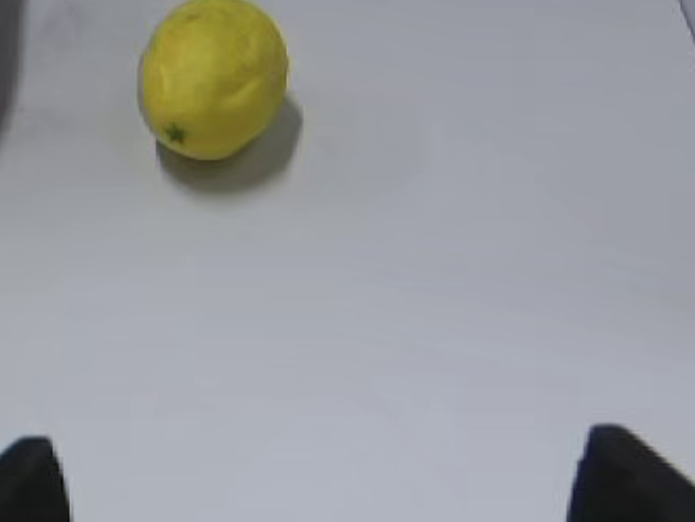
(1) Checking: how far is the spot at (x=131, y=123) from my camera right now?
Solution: about 43.0 cm
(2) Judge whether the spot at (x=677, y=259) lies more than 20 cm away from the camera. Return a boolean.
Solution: true
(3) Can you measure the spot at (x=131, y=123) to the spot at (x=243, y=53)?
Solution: about 9.1 cm
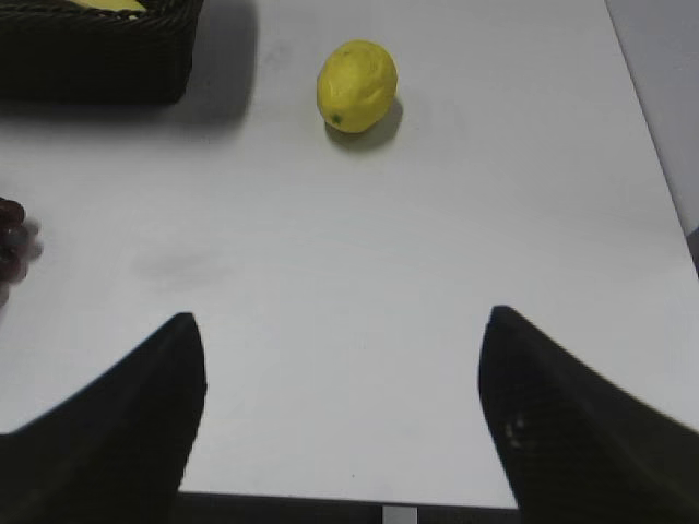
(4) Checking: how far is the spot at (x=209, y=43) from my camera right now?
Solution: about 47.2 cm
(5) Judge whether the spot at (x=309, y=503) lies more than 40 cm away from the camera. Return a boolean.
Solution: false
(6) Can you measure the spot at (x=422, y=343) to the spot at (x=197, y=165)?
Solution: about 20.9 cm
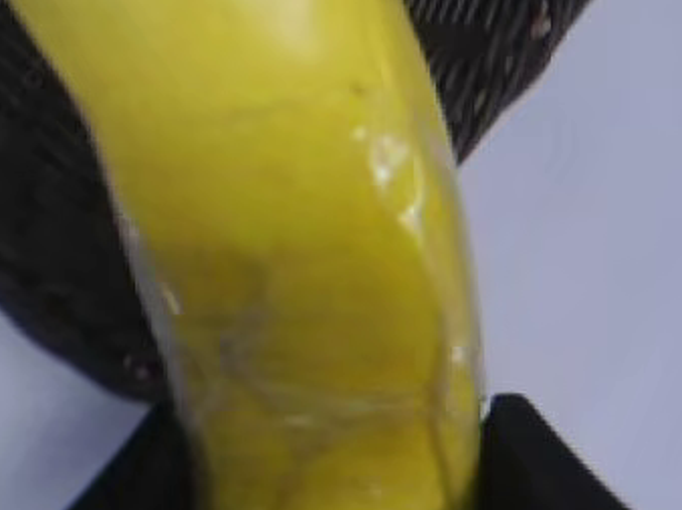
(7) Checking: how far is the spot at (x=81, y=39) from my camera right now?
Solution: about 9.0 cm
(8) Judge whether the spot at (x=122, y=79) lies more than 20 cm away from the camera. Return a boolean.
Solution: false
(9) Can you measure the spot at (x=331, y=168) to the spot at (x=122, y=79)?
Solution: about 2.0 cm
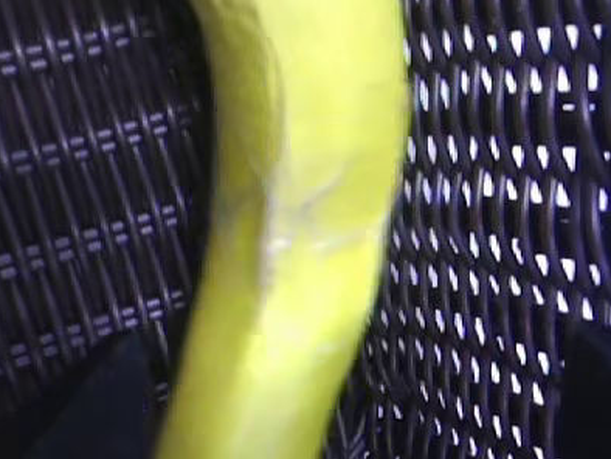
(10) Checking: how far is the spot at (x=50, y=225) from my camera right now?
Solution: about 17.5 cm
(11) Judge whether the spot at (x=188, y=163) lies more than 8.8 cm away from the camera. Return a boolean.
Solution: true
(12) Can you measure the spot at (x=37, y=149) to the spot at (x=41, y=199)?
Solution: about 1.1 cm
